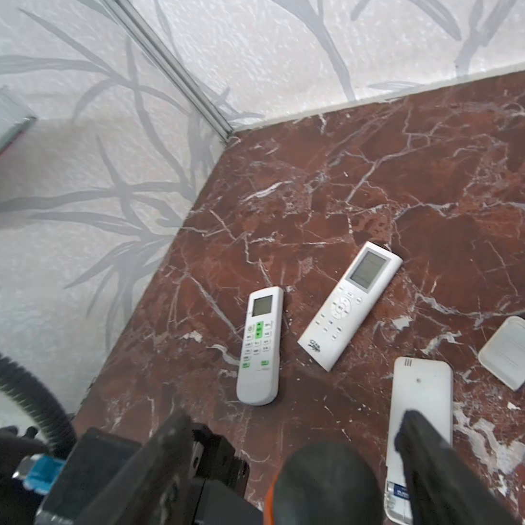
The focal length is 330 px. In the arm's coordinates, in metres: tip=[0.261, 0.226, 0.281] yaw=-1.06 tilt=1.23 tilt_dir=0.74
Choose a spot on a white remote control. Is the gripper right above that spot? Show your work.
White remote control: pixel (358, 289)
Spot straight below the gripper: (464, 490)
Offset right in the image ~ -0.057 m
Offset up in the image ~ 0.189 m
Image right, in the arm's axes = (cos(yaw), sin(yaw)) = (cos(-1.06), sin(-1.06)) = (0.489, -0.872)
Image up, in the arm's axes = (-sin(yaw), cos(yaw)) = (0.872, 0.489)
Move = offset right * image right + offset up * image up = -0.057 * (0.489, -0.872) + 0.189 * (0.872, 0.489) = (0.137, 0.142) m
Goal = tip + move = (0.261, 0.226) + (0.137, 0.142) = (0.398, 0.368) m
Distance to move = sqrt(0.137**2 + 0.142**2) = 0.197 m
Lined up (within 0.02 m)? 0.197 >= 0.02, so no
